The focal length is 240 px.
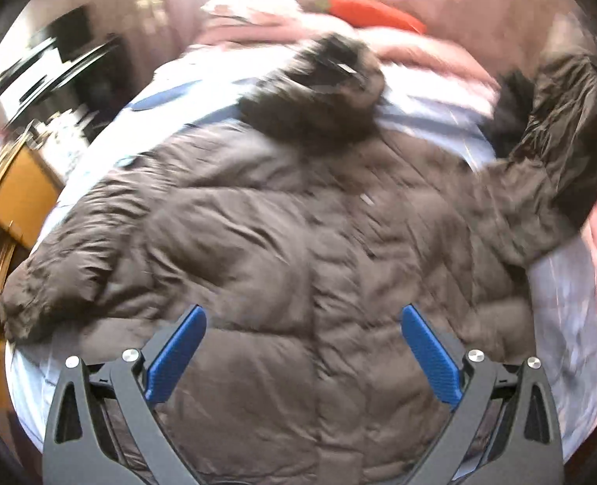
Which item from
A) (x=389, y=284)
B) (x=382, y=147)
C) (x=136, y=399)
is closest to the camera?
(x=136, y=399)

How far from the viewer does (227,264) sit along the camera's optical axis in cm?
23.9

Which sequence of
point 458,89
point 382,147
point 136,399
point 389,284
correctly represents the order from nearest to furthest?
point 136,399 → point 389,284 → point 382,147 → point 458,89

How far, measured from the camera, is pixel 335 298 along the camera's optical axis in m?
0.23

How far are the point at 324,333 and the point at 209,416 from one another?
0.464 ft

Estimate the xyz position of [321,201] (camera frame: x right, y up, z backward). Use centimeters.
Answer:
(2.7, 4.9, -28.4)

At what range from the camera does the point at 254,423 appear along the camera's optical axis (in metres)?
0.17

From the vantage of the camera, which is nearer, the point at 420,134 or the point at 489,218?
the point at 489,218

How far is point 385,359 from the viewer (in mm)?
203

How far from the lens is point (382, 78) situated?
0.33 meters

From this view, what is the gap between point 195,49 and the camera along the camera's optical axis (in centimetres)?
66.5

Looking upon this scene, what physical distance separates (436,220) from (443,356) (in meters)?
0.24

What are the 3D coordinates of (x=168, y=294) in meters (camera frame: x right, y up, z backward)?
(-0.140, -0.056, -0.227)

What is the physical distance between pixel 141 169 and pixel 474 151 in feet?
2.02

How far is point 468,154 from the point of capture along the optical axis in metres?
0.37

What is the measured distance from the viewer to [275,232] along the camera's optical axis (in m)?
0.26

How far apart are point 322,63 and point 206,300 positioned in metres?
0.46

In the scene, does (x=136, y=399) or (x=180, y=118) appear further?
(x=180, y=118)

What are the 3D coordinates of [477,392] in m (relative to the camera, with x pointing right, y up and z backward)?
(0.054, -0.046, -0.046)

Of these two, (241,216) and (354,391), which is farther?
(241,216)

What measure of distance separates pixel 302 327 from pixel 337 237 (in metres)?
0.10

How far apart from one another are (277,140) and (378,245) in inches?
7.84

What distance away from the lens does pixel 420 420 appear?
16.9 centimetres
